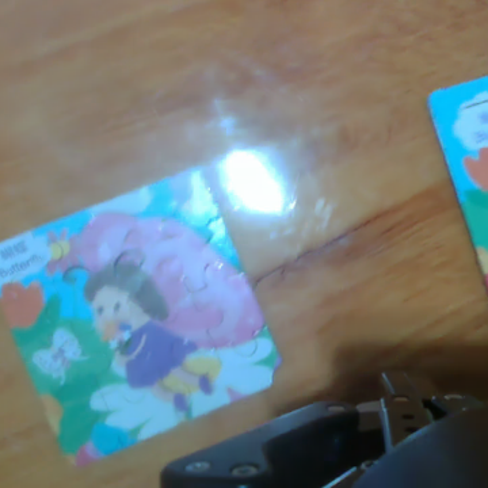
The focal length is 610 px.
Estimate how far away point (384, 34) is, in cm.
32.7
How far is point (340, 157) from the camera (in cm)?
32.3
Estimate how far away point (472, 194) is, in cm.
32.1
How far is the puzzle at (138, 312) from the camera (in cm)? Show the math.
Real size ≈ 12.0 cm
Opposite edges: (23, 361), (240, 270)
Size in pixels = √((240 − 23)² + (361 − 270)²) = 235 px
Depth = focal length × real size ÷ size in pixels = 610 × 12.0 ÷ 235 = 31.1 cm
